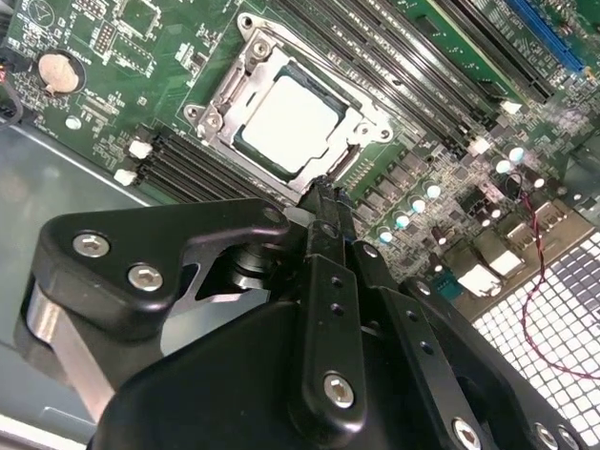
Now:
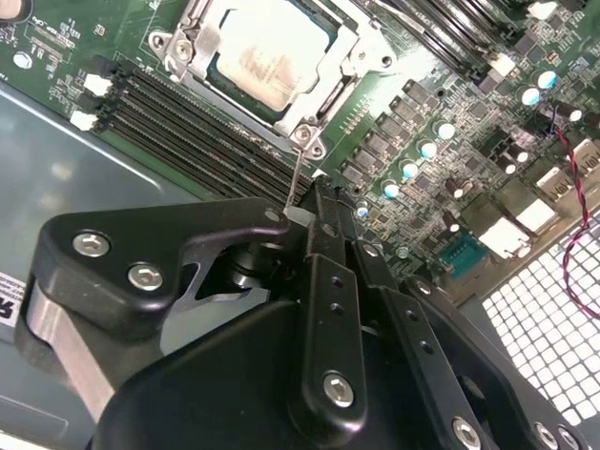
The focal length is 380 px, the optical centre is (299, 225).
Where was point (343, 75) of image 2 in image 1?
[349, 145]
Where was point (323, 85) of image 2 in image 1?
[332, 152]
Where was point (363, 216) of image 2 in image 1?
hidden
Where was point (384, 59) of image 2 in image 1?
[383, 132]
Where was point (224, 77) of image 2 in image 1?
[248, 144]
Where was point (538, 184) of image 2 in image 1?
[508, 235]
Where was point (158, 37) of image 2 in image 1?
[192, 108]
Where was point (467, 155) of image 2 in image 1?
[451, 209]
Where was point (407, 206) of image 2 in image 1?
[399, 248]
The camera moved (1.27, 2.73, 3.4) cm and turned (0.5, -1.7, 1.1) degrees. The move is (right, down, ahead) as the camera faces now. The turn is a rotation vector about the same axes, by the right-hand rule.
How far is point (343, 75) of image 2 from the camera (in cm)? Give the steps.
Match in image 1: (349, 145)
Lens distortion: small
Without the rotation = (349, 145) rotated by (-0.5, 1.7, -1.1) degrees = (359, 147)
Parallax in y = 147 - 75 = 72 px
Pixels from centre = 147 - 225 = -78 px
Depth = (focal length × move down - pixels from centre × move ahead) / parallax = (380 × 2.73 - (-78) × 3.4) / 72 = (1037.4 - (-265.2)) / 72 = 1302.6 / 72 = 18.1 cm
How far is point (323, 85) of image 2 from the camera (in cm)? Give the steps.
Match in image 1: (332, 152)
Lens distortion: small
Without the rotation = (332, 152) rotated by (-0.5, 1.7, -1.1) degrees = (342, 154)
Parallax in y = 154 - 85 = 69 px
Pixels from centre = 154 - 225 = -71 px
Depth = (focal length × move down - pixels from centre × move ahead) / parallax = (380 × 2.73 - (-71) × 3.4) / 69 = (1037.4 - (-241.4)) / 69 = 1278.8 / 69 = 18.5 cm
